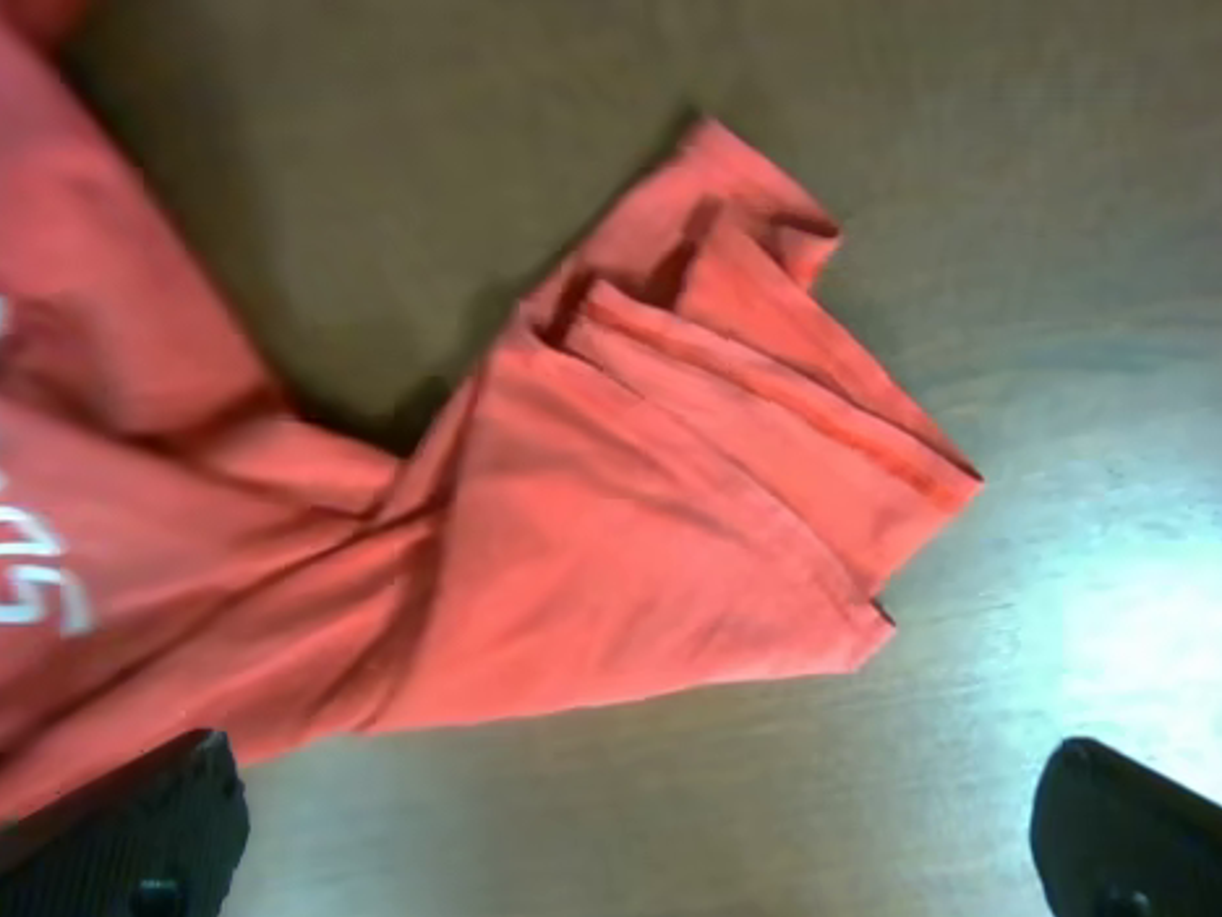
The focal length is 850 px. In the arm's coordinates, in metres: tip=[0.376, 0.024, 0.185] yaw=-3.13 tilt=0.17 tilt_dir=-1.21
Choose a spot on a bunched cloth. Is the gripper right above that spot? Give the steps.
Bunched cloth: at (646, 497)
Where the gripper would land: (674, 422)
Error right in the picture ≈ -0.009 m
Error up in the picture ≈ -0.026 m
Picture right, in the arm's axes = (cos(yaw), sin(yaw)) = (cos(-3.13), sin(-3.13)) = (-1.000, -0.012)
Picture up, in the arm's axes = (-sin(yaw), cos(yaw)) = (0.012, -1.000)
Move = error right * picture right + error up * picture up = -0.009 * (-1.000, -0.012) + (-0.026) * (0.012, -1.000) = (0.009, 0.026) m
Goal = tip + move = (0.376, 0.024) + (0.009, 0.026) = (0.385, 0.050) m
Distance to move = sqrt(0.009^2 + 0.026^2) = 0.028 m
Lined up (within 0.02 m)? 0.028 >= 0.02, so no
